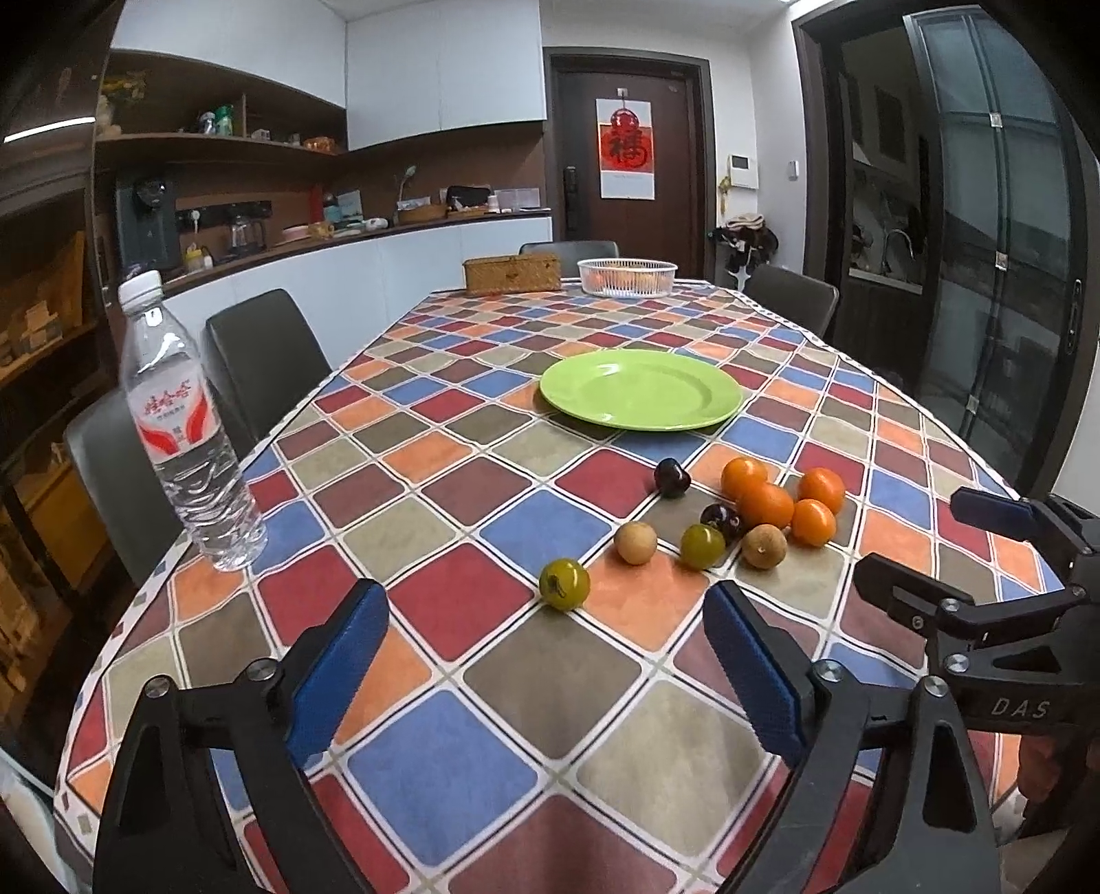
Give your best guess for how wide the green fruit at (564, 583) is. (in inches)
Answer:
About 1.1 inches
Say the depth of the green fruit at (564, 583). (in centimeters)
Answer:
About 21.8 centimeters
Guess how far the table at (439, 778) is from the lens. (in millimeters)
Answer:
About 147 millimeters
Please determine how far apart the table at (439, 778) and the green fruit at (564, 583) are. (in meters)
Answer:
About 0.120 meters
